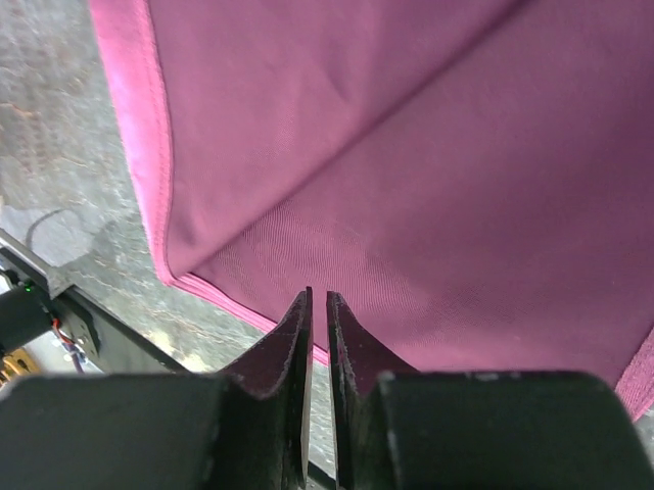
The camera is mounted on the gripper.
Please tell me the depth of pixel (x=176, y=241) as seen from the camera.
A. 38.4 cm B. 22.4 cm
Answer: B. 22.4 cm
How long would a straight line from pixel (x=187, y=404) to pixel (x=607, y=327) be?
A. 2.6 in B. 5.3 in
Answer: B. 5.3 in
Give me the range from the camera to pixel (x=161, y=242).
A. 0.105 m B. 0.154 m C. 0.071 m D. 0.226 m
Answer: D. 0.226 m
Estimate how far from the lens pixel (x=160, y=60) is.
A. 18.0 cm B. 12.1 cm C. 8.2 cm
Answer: A. 18.0 cm
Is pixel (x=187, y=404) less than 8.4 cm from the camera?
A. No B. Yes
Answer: B. Yes
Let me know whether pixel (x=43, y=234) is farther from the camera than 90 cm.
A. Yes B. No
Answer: B. No
